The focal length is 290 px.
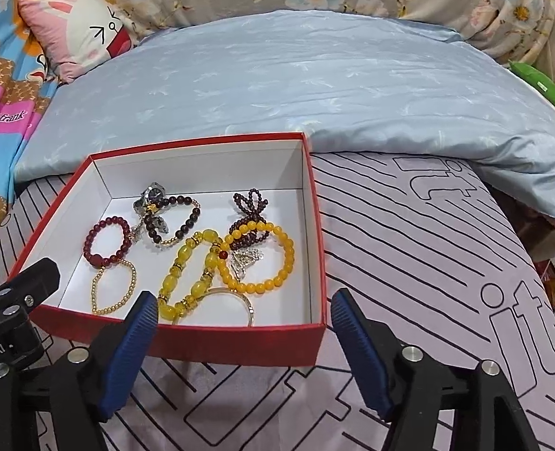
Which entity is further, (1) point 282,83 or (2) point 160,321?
(1) point 282,83

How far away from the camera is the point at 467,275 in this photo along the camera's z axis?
8.41 inches

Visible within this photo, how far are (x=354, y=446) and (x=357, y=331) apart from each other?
4.49 inches

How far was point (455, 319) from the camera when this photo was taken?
189 millimetres

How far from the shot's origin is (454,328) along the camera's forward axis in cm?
18.4

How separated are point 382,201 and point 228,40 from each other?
66.6cm

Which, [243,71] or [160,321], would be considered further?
[243,71]

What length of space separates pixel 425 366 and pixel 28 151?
1.835 ft

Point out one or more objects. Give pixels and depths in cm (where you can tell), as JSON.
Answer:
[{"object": "thin gold chain", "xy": [113, 284]}, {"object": "silver watch", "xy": [154, 194], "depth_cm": 28.1}, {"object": "light blue quilt", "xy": [314, 78], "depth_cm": 43.8}, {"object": "pink pillow", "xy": [81, 30], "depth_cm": 58.4}]

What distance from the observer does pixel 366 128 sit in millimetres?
319

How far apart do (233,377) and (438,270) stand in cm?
18.1

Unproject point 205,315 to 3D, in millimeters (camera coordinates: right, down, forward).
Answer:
(-52, 66, 204)

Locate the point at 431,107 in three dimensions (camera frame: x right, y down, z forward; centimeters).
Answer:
(23.4, -17.1, 37.0)

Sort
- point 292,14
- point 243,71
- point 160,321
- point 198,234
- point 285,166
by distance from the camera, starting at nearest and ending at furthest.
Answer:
point 160,321
point 198,234
point 285,166
point 243,71
point 292,14

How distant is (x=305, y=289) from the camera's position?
0.718 feet

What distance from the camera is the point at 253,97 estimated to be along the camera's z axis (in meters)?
0.389

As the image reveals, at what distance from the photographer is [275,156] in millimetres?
271

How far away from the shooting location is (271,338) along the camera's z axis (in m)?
0.139
